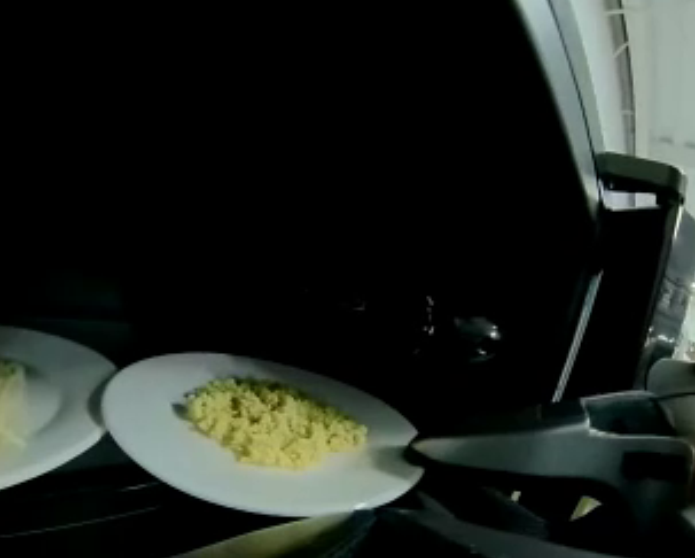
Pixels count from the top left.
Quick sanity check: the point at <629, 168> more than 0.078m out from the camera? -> Yes.
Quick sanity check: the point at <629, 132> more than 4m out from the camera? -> No.
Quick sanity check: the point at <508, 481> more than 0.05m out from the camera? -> Yes.
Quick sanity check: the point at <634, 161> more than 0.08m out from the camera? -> Yes.
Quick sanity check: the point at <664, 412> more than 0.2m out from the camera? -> No.
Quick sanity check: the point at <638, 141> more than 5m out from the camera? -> No.
